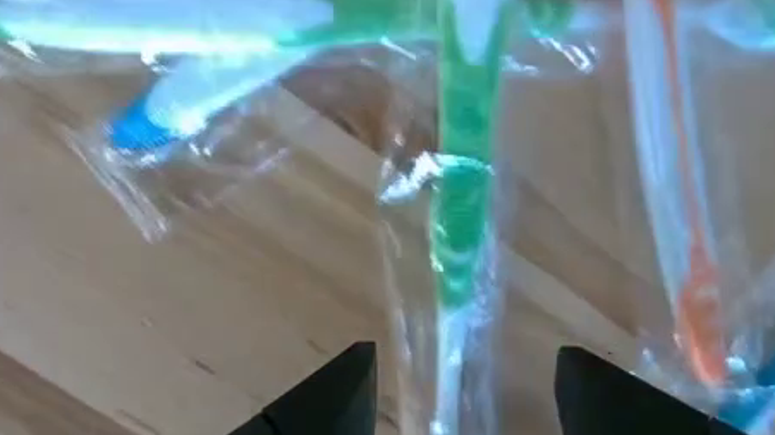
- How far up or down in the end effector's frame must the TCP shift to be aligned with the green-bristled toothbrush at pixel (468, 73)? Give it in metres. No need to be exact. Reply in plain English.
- The gripper should go 0.06 m up.
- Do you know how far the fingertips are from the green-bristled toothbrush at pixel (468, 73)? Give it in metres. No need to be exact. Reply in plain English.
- I'd put it at 0.06 m.
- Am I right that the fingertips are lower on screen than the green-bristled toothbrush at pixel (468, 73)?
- Yes.
